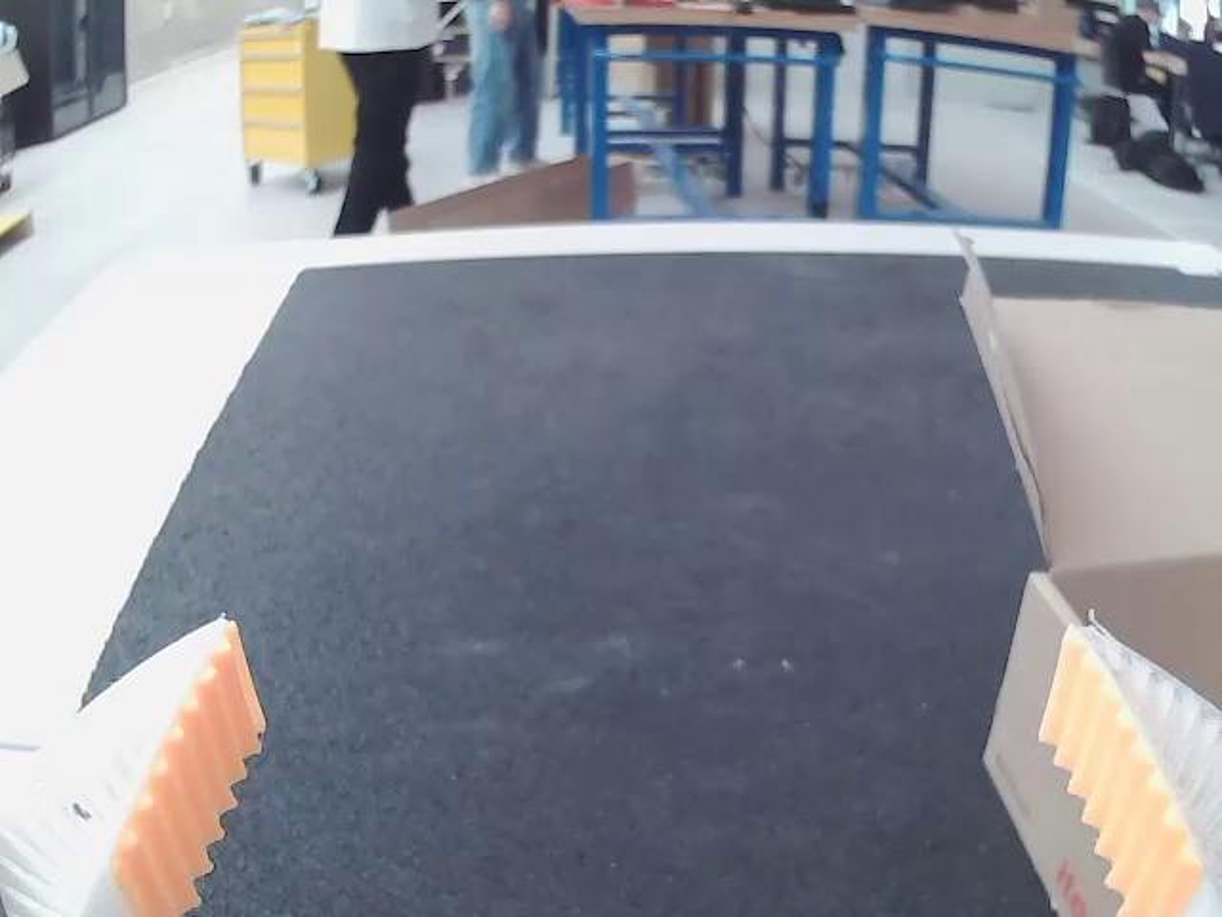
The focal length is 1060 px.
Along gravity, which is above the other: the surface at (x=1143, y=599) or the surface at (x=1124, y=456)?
the surface at (x=1124, y=456)
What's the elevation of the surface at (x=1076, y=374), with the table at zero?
13.3 centimetres
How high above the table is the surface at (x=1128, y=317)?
14.7 centimetres
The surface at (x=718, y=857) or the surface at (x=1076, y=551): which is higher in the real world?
the surface at (x=1076, y=551)
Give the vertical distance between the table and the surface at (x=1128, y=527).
10.2 centimetres
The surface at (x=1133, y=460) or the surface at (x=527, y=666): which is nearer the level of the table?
the surface at (x=527, y=666)
